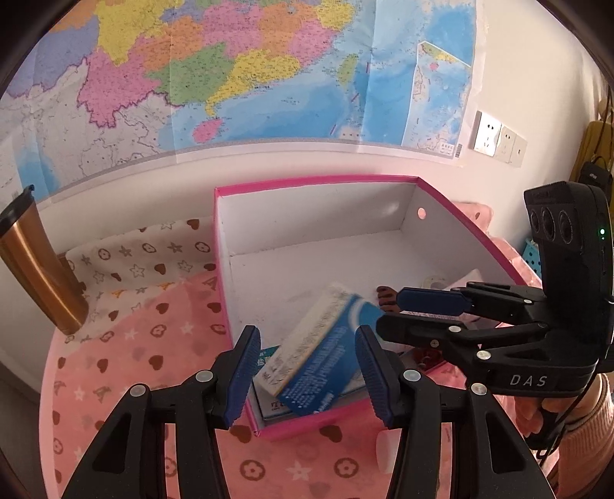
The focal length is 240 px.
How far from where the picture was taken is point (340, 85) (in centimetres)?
22.7

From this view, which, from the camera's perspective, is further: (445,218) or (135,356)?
(445,218)

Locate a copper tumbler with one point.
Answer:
(35, 265)

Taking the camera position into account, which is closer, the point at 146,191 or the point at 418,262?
the point at 146,191

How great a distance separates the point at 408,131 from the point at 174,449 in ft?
1.602

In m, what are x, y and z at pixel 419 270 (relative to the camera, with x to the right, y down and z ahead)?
(0.165, 0.000, 0.324)

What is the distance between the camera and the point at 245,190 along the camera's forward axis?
251 millimetres

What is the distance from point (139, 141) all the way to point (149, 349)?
0.249 meters

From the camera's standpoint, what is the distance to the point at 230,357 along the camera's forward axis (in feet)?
0.295

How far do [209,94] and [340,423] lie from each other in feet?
1.215

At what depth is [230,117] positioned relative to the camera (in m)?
0.226

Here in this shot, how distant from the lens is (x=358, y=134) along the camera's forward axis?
0.922 feet

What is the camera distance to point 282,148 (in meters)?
0.274

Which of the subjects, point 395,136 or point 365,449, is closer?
point 365,449

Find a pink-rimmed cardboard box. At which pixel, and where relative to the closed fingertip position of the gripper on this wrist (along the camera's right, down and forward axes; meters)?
[307, 182], offset (0.000, -0.140, 0.141)

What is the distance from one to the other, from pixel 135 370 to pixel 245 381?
20.1cm

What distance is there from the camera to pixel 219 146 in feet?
0.811

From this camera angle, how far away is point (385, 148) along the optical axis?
30.6cm

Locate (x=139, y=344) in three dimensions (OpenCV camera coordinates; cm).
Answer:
(-19.3, 8.6, 21.1)
